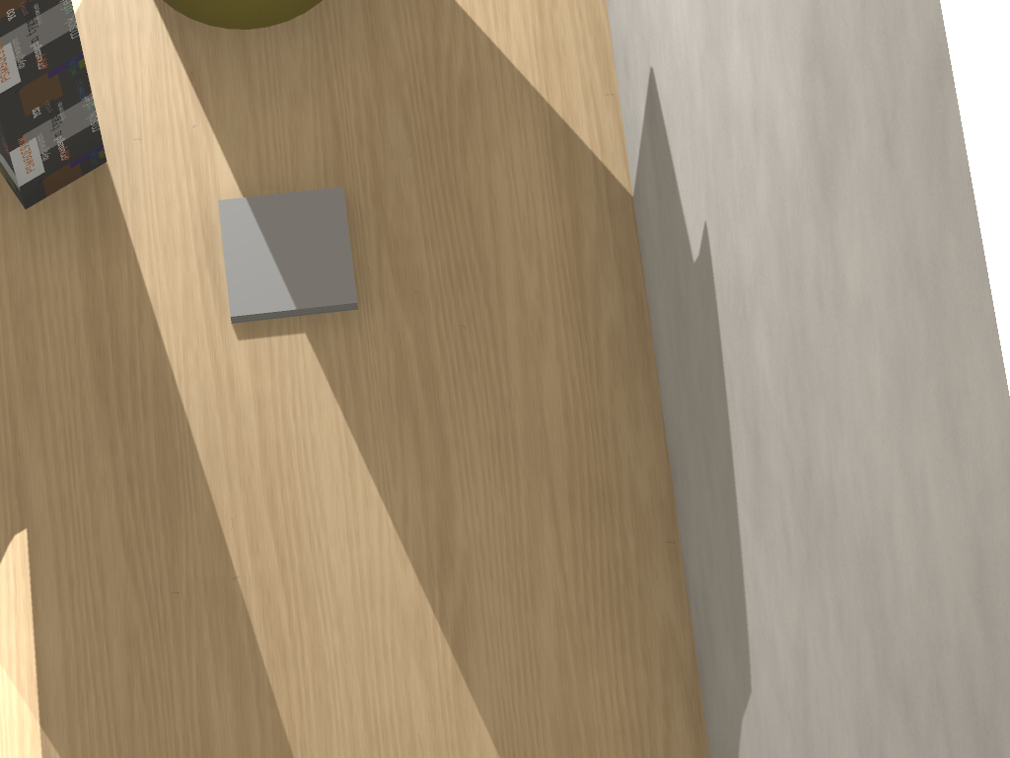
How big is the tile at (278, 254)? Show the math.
Real size ≈ 4.7 cm
Opposite edges: (225, 261), (350, 247)
Size in the image = √((350 - 225)² + (261 - 247)²) = 126 px
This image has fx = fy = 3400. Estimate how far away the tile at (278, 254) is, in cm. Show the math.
Depth = focal length × real size / size in the image = 3400 × 4.7 / 126 = 126.8 cm
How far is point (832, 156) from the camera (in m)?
0.80
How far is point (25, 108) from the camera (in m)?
1.21
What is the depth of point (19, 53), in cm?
116.8
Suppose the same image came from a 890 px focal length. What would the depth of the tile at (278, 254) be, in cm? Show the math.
Depth = focal length × real size / size in the image = 890 × 4.7 / 126 = 33.2 cm
